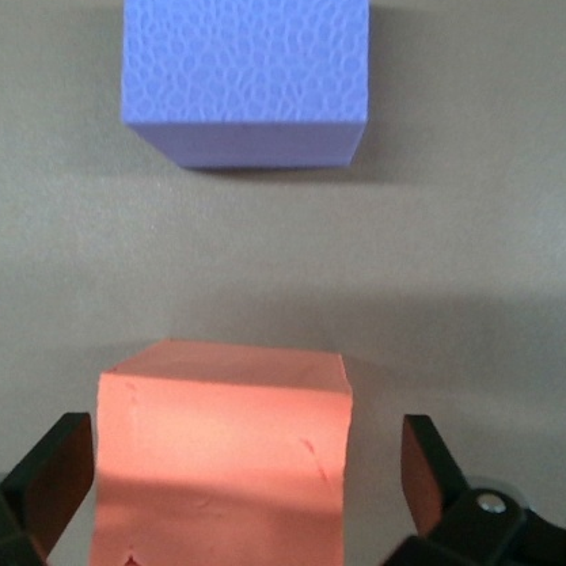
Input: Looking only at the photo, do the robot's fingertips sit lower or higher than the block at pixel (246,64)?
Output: lower
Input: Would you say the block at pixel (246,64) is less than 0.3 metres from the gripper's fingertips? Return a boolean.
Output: true
